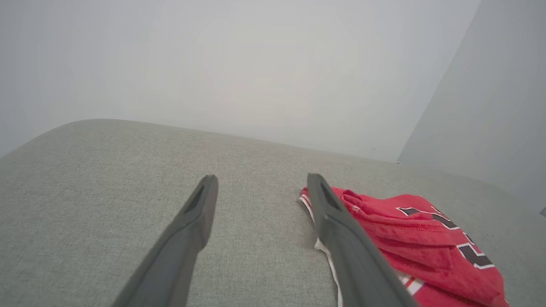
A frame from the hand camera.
Input: Could you check if pixel column 503, row 210 is closer to the camera than 0.7 m? Write 1 for yes and 0 for no.
Output: 1
Input: Distance from pixel column 503, row 210 to pixel column 456, row 278?
Output: 0.368 m
Input: distance from camera to pixel column 456, row 278?
Output: 0.217 m
Input: I'd like to know which is nearer the camera: pixel column 181, row 15 or pixel column 340, row 180.
Output: pixel column 340, row 180
Input: Please compute the straight-line distance between pixel column 407, row 181 and pixel column 229, row 65.
Output: 0.524 m
